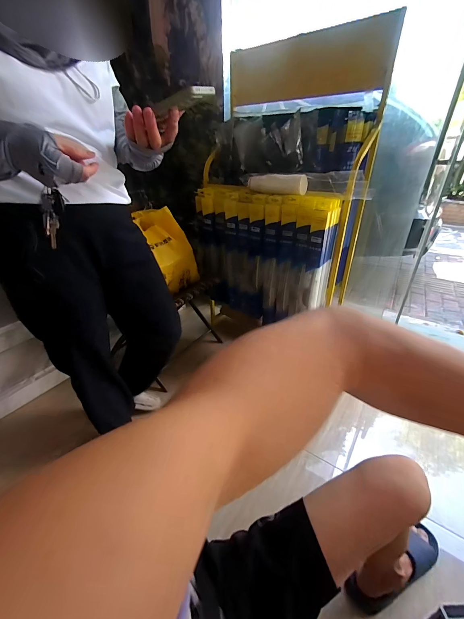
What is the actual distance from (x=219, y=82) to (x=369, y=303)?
6.251 ft

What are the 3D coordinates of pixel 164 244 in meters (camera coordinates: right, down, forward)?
(-0.287, -0.280, 1.143)

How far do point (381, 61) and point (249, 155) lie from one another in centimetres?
52.3

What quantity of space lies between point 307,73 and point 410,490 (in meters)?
1.391

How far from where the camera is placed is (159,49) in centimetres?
133.0

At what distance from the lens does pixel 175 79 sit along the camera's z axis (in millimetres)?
1382

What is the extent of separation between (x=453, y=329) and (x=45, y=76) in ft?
7.607

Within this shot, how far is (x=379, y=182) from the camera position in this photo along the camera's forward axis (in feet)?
3.731

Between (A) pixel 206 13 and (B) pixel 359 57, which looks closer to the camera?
(B) pixel 359 57

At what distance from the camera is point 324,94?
108.0 centimetres

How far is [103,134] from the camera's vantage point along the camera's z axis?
55.4cm

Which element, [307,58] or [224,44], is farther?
[224,44]

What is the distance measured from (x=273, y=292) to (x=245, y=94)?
87.4 centimetres

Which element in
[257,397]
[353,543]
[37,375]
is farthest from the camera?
[37,375]

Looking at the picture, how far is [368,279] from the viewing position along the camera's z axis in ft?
7.924

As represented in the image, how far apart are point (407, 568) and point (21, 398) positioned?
55.66 inches

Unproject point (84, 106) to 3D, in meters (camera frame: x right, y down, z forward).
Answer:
(-0.277, -0.381, 0.504)

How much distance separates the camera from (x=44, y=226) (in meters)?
0.494

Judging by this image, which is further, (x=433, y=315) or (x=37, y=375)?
(x=433, y=315)

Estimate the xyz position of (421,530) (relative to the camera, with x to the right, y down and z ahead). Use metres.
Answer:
(0.519, 0.606, 0.734)

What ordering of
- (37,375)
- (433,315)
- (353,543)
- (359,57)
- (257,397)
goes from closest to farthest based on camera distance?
(257,397)
(353,543)
(359,57)
(37,375)
(433,315)

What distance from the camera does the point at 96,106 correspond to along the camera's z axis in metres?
0.521

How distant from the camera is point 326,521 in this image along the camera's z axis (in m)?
0.438
